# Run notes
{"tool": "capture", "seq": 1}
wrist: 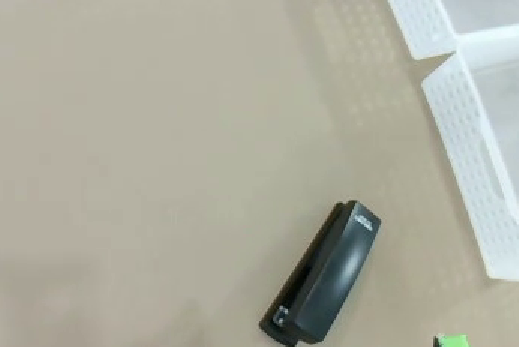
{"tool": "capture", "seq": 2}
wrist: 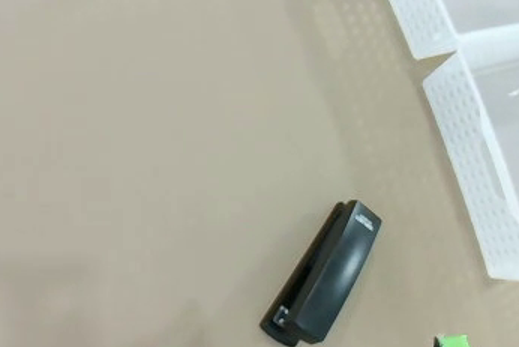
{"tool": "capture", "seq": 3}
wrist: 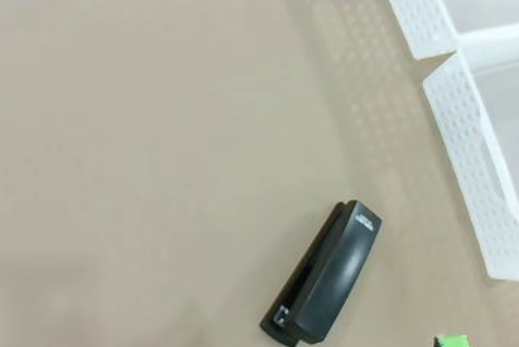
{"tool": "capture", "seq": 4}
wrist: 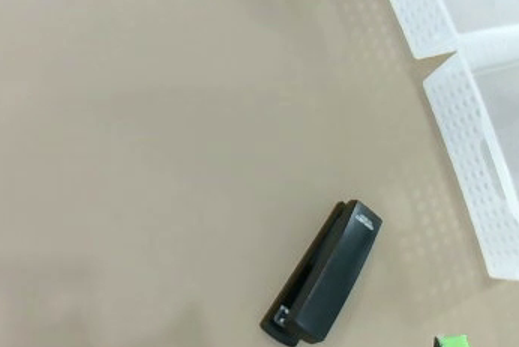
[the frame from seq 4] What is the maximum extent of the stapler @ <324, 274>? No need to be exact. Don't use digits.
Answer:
one hundred twenty-one millimetres
